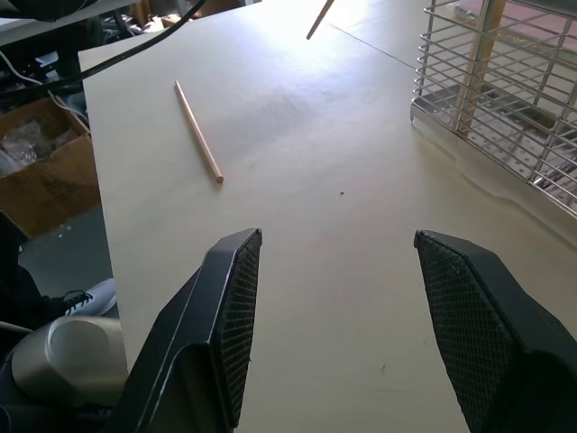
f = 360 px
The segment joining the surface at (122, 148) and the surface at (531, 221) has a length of 16 in.
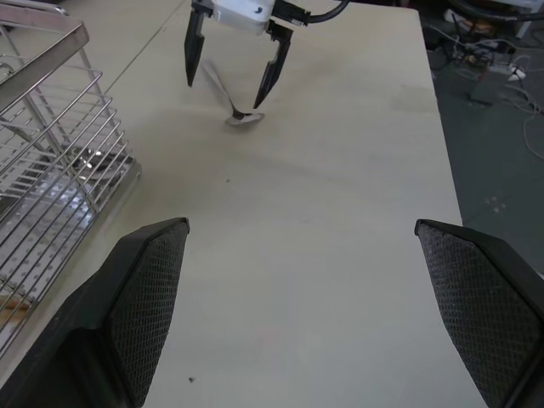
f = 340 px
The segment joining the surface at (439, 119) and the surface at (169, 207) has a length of 12 in.
